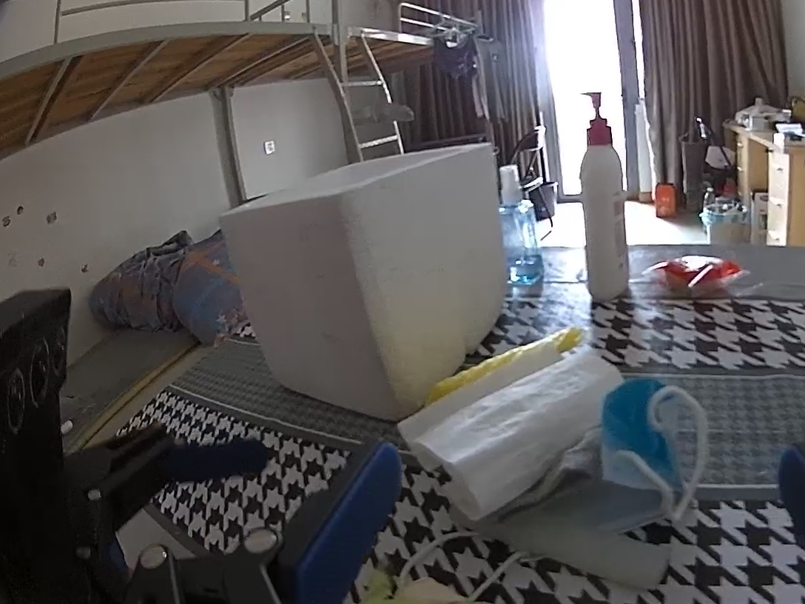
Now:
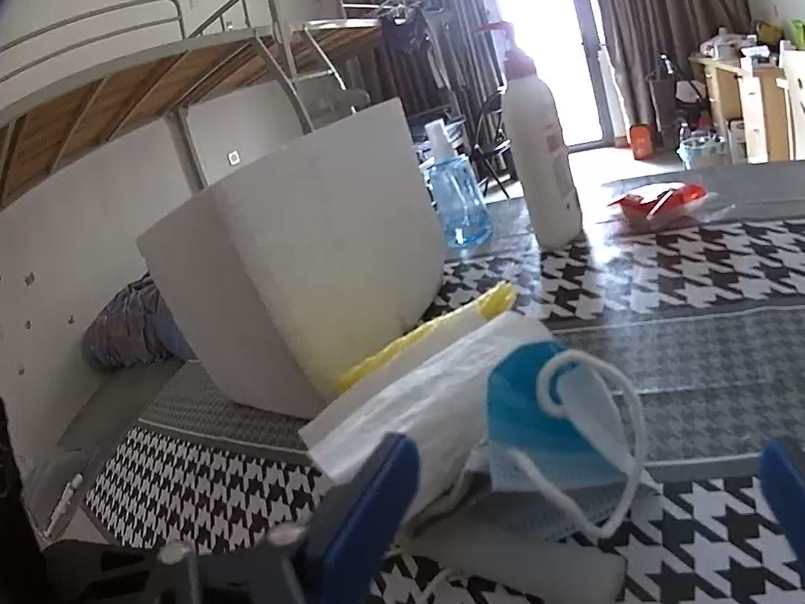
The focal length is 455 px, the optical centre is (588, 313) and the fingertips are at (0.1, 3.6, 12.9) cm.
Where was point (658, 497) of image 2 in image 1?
[693, 509]
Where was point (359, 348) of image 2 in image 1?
[434, 360]
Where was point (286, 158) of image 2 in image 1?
[406, 184]
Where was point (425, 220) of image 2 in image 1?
[495, 259]
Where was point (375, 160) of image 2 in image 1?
[468, 196]
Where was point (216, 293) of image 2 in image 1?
[311, 288]
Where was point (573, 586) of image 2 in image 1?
[628, 570]
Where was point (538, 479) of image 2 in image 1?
[652, 477]
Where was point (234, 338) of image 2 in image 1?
[316, 331]
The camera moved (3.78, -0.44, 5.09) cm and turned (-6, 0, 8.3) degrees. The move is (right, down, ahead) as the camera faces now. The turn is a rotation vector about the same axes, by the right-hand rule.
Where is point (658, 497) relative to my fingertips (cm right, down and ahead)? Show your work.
Same point in image 1: (693, 509)
Lens distortion: too large to triangulate
Depth ≈ 16.9 cm
Right of the camera ≈ 2.8 cm
Down from the camera ≈ 7.3 cm
From the fingertips = (right, down, depth) − fingertips = (2.8, 7.3, 16.9) − (0.1, 3.6, 12.9) = (2.7, 3.7, 4.0) cm
Would the fingertips close on that exact spot? no
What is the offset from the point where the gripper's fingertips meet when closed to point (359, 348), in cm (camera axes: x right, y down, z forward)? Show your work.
Same point in image 1: (434, 360)
Lens distortion: too large to triangulate
Depth ≈ 26.2 cm
Right of the camera ≈ -14.5 cm
Down from the camera ≈ 2.2 cm
From the fingertips = (right, down, depth) − fingertips = (-14.5, 2.2, 26.2) − (0.1, 3.6, 12.9) = (-14.6, -1.4, 13.3) cm
Would the fingertips close on that exact spot? no
